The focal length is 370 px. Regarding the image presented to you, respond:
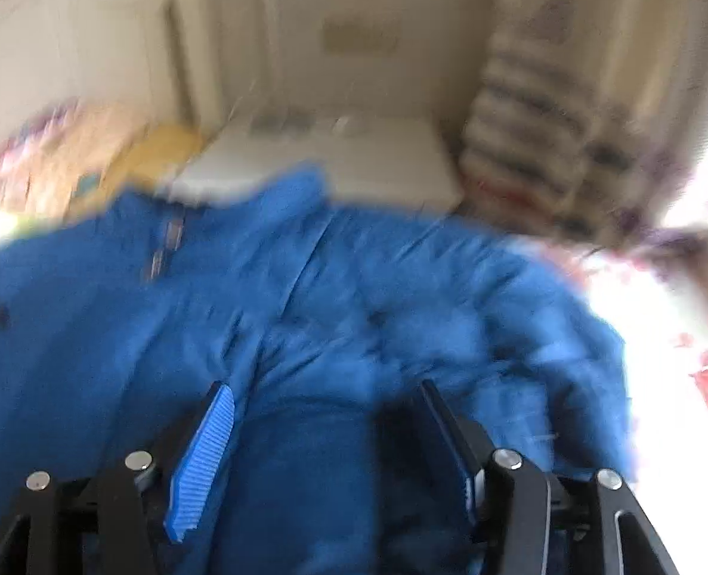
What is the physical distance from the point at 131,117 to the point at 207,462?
104.8cm

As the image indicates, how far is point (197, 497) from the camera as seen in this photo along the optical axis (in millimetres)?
73

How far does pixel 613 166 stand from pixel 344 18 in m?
0.681

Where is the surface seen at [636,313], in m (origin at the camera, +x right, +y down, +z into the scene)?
(0.214, 0.017, 0.219)

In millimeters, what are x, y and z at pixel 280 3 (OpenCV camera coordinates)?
(-157, -681, 677)

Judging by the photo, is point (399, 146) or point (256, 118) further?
point (256, 118)

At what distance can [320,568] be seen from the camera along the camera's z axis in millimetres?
84

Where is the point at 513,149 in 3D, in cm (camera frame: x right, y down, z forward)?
(28.9, -24.6, 58.6)

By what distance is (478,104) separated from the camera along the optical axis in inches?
24.18

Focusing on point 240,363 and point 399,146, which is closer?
point 240,363

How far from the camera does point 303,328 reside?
0.165 metres

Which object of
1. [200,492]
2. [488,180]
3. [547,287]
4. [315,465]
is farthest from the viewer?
[488,180]

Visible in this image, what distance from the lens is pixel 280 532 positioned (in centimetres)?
9.4

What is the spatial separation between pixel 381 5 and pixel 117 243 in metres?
0.815

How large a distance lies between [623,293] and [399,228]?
187 mm

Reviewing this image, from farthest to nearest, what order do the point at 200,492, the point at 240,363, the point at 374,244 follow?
the point at 374,244 → the point at 240,363 → the point at 200,492

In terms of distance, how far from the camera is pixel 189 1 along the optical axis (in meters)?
0.625

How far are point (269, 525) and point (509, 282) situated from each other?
0.165m

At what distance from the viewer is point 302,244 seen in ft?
0.714

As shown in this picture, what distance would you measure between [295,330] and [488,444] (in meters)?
0.101

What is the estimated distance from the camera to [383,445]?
0.398 ft

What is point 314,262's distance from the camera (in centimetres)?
20.6

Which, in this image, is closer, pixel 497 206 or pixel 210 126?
pixel 497 206
